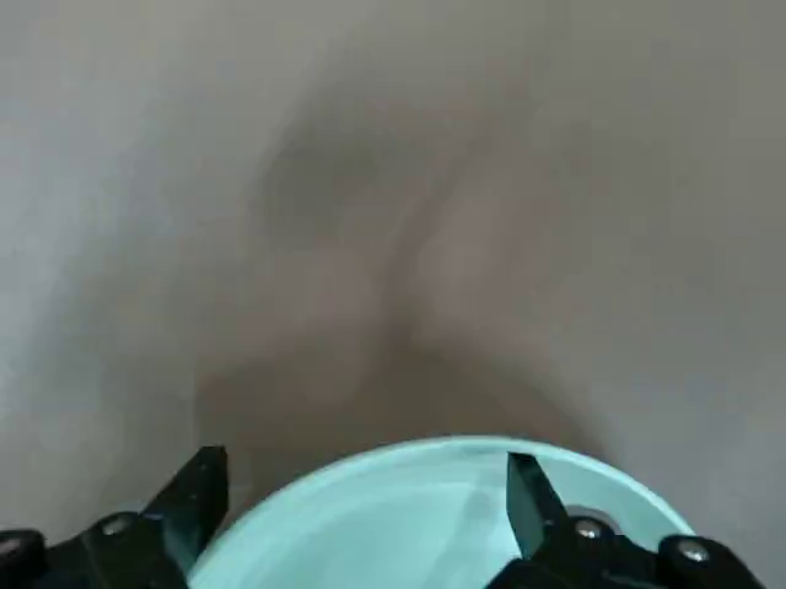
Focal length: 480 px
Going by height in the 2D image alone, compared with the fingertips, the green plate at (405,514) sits lower.
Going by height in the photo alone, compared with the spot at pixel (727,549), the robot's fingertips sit higher.
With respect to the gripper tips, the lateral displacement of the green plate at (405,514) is 1.2cm to the right.
